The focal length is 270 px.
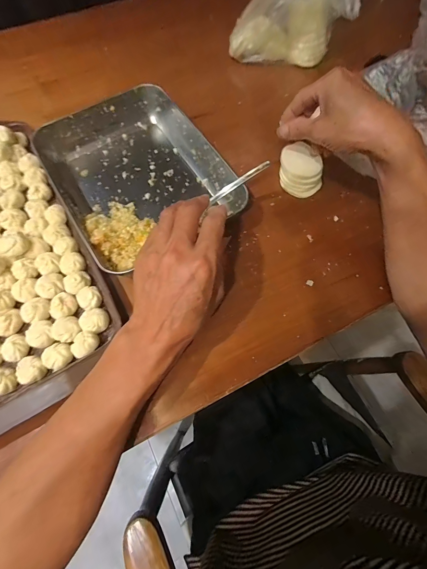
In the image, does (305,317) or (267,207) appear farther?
(267,207)

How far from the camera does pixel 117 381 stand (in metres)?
0.23

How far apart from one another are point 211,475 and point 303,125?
512 mm

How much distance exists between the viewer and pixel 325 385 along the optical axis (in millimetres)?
625

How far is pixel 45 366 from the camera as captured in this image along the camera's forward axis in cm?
27.7

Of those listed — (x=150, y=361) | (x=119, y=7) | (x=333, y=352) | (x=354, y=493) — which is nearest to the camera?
(x=150, y=361)

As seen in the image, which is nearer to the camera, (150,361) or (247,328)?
(150,361)

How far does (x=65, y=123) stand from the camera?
0.37 meters

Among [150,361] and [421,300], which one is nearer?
[150,361]

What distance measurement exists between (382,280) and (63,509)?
0.40 meters

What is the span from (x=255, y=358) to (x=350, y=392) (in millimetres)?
469

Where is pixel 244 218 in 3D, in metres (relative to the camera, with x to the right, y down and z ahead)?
(0.042, -0.090, 0.366)

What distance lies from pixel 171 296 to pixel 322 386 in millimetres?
536

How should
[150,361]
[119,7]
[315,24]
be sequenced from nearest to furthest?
[150,361] → [315,24] → [119,7]

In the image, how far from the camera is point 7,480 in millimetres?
214

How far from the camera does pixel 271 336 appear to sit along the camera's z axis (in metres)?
0.31

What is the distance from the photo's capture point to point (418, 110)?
41.6 cm

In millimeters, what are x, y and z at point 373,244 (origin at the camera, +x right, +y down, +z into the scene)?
(213, -53, 358)

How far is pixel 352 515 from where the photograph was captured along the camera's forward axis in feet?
0.99

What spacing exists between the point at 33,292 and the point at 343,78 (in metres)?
0.41

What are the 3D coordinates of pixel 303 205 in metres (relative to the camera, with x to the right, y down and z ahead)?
(0.126, -0.111, 0.376)

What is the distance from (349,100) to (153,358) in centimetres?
32.2

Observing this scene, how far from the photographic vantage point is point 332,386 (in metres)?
0.62
